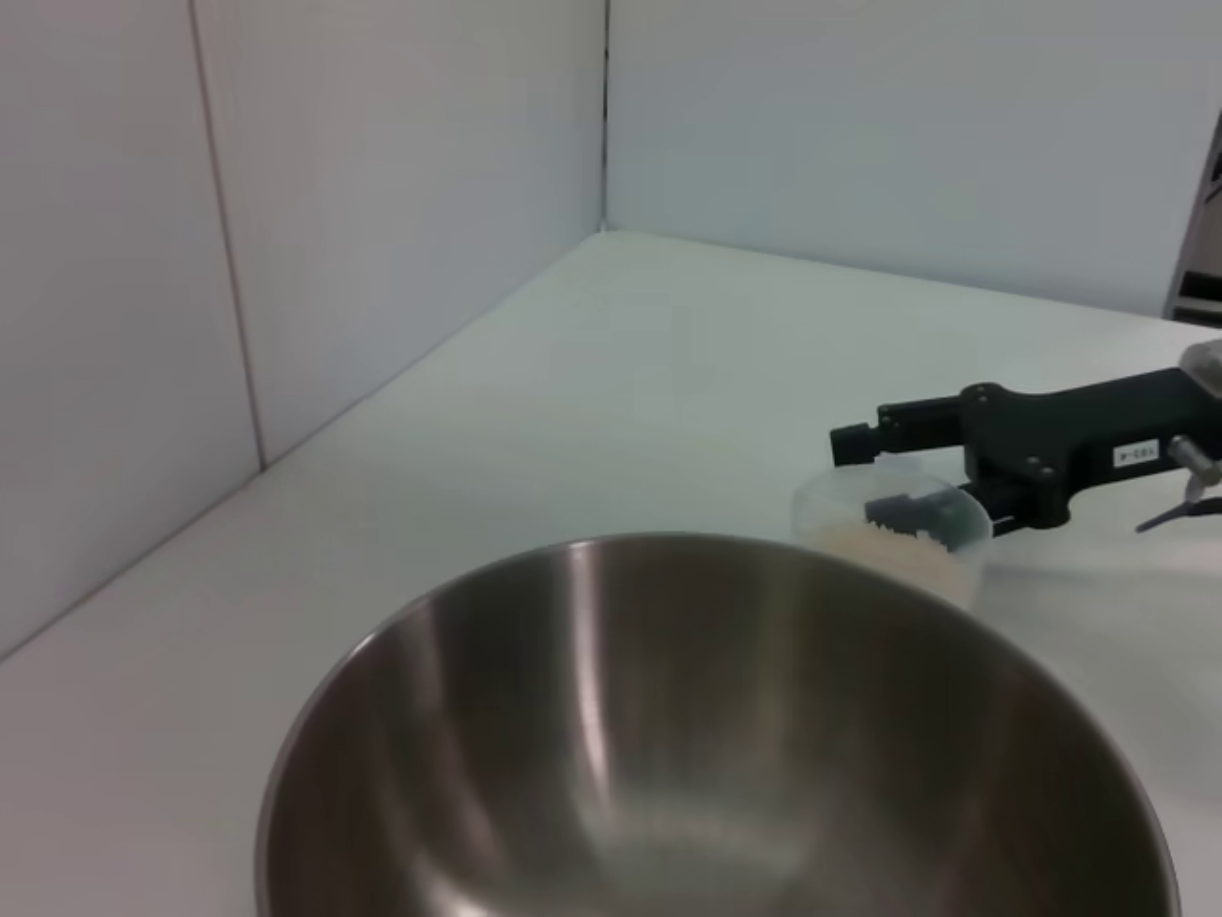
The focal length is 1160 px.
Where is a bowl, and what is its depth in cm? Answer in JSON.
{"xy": [728, 744], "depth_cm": 39.6}
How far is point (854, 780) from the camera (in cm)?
37.9
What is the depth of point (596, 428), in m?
0.627
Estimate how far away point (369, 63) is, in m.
0.576
